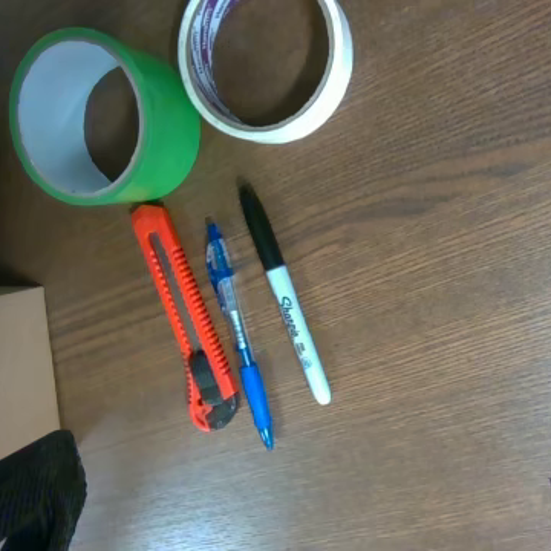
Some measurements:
Pushing it away from the image centre, which direction does the roll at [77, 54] go: left or right?

left

Suppose the roll gets flicked horizontally so it leaves the picture as soon as possible. Does it go left or right?

left

